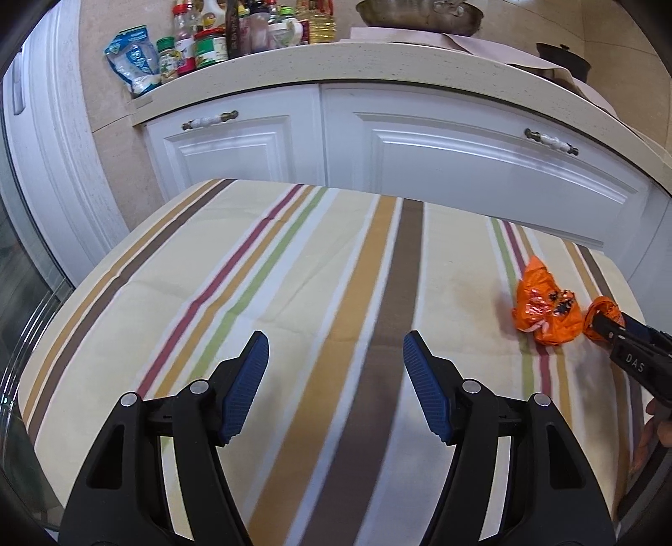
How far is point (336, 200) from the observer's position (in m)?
0.342

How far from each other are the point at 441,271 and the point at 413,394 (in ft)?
0.415

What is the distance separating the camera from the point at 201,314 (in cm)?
20.8

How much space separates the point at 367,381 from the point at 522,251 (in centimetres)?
24.5

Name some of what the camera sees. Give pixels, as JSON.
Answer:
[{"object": "pan", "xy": [420, 16]}]

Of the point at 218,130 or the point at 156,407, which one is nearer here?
the point at 156,407

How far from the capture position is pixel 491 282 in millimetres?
224

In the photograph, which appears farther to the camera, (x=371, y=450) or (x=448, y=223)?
(x=448, y=223)

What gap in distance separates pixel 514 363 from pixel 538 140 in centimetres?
35.4

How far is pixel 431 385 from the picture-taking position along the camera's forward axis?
0.080m

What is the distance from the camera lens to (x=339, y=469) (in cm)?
12.1

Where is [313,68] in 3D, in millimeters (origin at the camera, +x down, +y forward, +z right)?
(-295, 291, -35)

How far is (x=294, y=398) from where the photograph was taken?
0.156 m

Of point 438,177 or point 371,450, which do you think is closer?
point 371,450

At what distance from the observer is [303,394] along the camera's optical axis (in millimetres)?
159

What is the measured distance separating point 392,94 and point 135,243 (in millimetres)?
441

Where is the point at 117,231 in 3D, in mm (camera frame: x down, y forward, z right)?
(-82, 386, -452)

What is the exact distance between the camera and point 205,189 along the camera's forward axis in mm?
401
